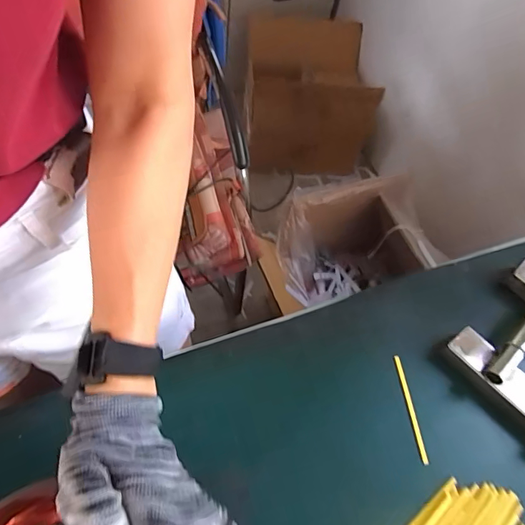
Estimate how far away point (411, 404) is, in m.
0.451
